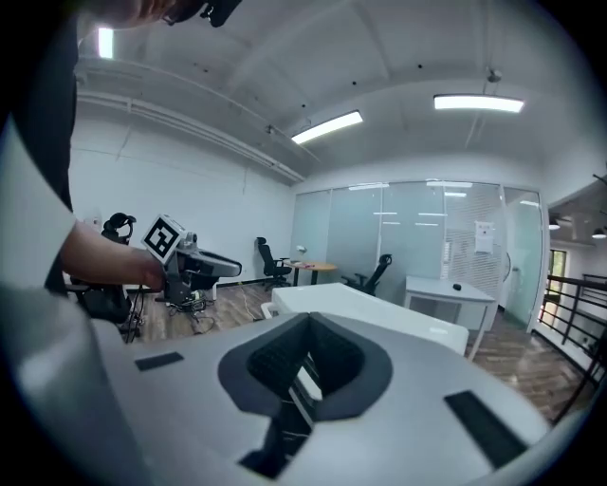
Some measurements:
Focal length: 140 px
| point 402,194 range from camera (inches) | 88.2 |
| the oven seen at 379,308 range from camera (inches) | 12.1 |
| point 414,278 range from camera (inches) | 74.3 |
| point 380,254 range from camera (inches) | 95.5 |
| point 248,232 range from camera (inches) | 118.7 |
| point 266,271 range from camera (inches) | 121.5 |
